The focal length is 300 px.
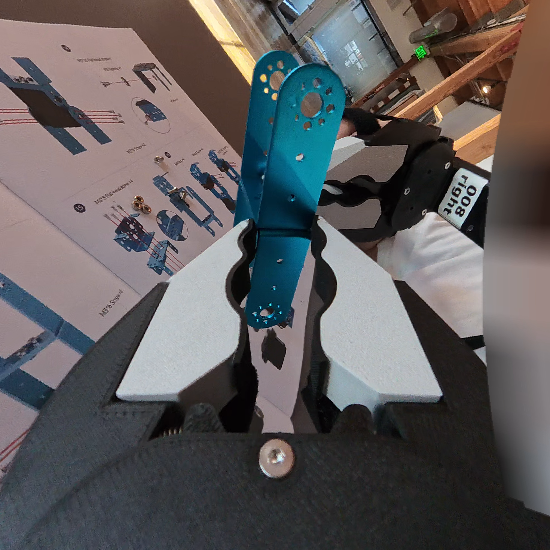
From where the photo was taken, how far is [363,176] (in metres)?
0.18

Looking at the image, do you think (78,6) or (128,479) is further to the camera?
(78,6)

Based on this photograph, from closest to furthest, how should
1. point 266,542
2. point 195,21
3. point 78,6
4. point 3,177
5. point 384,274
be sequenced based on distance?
point 266,542
point 384,274
point 3,177
point 78,6
point 195,21

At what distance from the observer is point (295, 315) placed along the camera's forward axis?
0.27 meters

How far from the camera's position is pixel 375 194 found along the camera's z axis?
8.86 inches

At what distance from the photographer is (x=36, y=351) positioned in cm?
11.2

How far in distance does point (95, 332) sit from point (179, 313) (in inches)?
2.60

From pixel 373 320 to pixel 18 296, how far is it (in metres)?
0.12

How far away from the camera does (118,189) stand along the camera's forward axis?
0.18 m

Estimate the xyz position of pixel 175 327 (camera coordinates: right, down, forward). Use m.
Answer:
(-0.026, 0.013, 0.082)

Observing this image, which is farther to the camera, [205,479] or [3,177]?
[3,177]

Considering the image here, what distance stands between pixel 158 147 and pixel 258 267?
148 mm

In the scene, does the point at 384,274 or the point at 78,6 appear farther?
the point at 78,6

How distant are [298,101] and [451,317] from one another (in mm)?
295

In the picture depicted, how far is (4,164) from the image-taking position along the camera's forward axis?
0.446 ft

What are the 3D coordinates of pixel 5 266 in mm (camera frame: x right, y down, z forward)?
(-98, -4, 115)

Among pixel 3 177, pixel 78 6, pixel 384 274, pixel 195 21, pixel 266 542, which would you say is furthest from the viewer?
pixel 195 21

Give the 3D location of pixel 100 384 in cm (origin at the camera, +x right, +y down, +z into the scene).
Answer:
(-3.8, 2.3, 7.0)

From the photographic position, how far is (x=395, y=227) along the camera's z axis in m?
0.23

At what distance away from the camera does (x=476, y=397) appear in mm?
64

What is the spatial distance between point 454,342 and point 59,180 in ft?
0.60

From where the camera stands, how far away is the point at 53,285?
12.6cm

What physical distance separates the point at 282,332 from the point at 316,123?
172 millimetres
